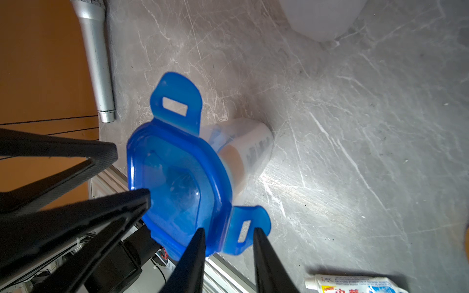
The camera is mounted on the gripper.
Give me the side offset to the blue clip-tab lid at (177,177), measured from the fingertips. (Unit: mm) Approximately 30 mm left.
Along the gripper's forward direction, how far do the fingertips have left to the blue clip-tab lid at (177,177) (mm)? About 13 mm.
